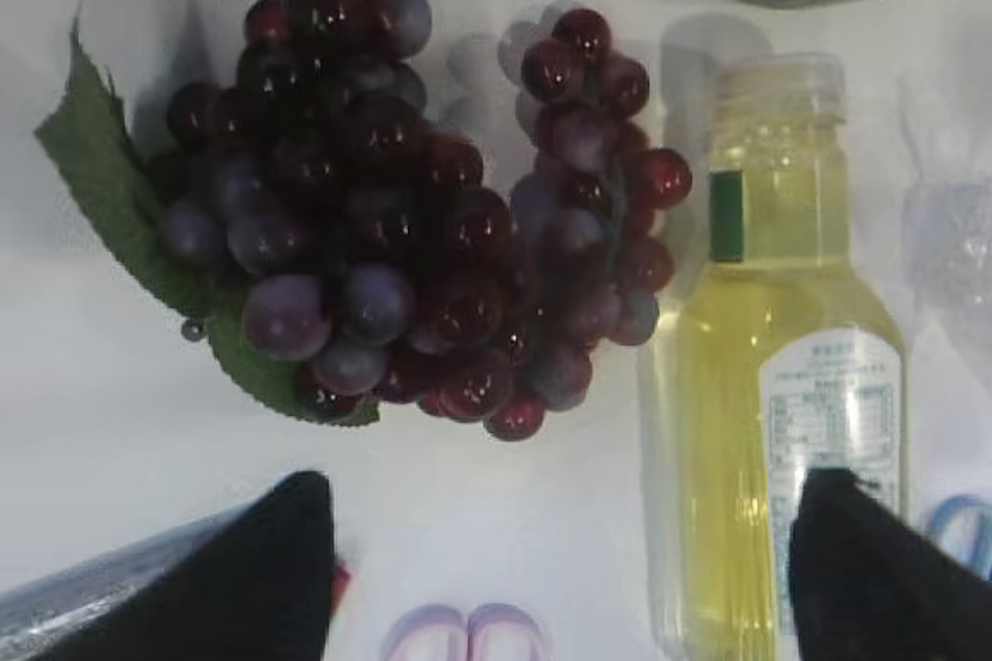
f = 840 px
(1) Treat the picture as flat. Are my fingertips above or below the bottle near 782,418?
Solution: In the picture, the fingertips are below the bottle near 782,418.
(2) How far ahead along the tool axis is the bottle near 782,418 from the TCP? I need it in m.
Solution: The approach depth from the fingertips to the bottle near 782,418 is about 0.104 m.
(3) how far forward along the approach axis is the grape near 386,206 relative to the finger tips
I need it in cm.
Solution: The forward offset of the grape near 386,206 from the gripper's fingertips along the tool axis is 7.7 cm.
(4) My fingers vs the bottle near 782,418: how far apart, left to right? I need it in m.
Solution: Lining my fingers up with the bottle near 782,418 takes a sideways move of 0.061 m right.
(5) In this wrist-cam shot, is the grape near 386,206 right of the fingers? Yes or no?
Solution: No
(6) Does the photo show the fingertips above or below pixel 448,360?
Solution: The fingertips appear below pixel 448,360 in the photo.
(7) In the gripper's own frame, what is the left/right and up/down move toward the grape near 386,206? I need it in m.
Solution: To center the grape near 386,206 on the tool axis, the gripper moves 0.038 m left and 0.027 m up.
